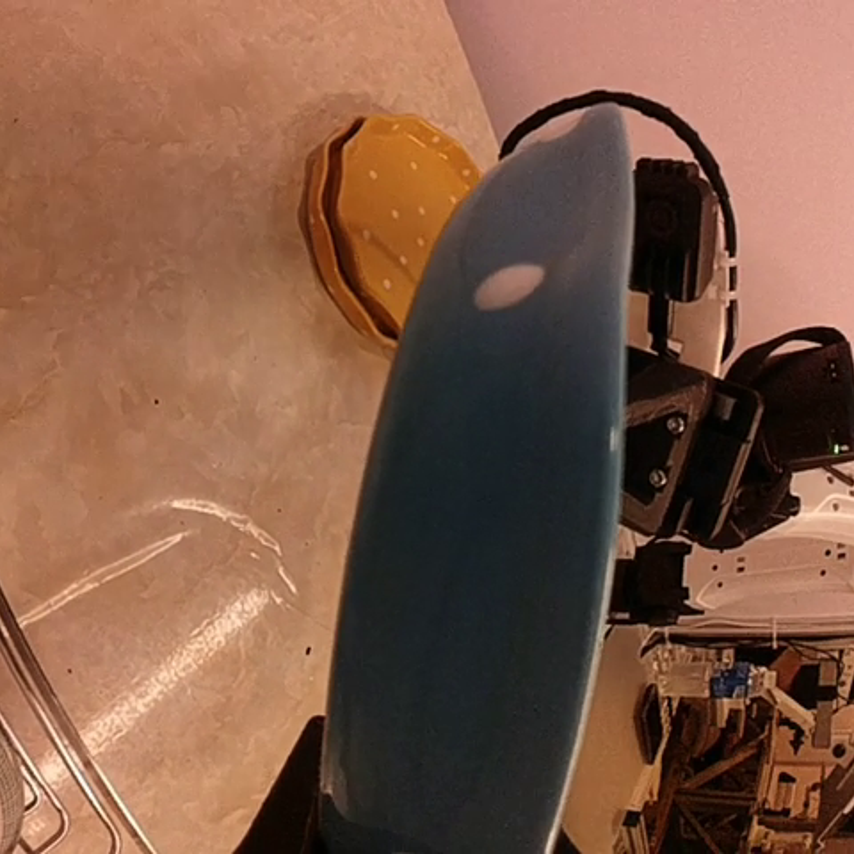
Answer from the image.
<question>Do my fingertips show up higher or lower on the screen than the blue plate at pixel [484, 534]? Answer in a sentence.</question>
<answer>The fingertips are lower in the picture.</answer>
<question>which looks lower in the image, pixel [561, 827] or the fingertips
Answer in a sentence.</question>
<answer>Pixel [561, 827] is lower in the image.</answer>
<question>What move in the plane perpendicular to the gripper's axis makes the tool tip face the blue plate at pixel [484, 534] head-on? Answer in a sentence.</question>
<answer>You'd go 0.7 centimeters to the right and 5.5 centimeters up.</answer>
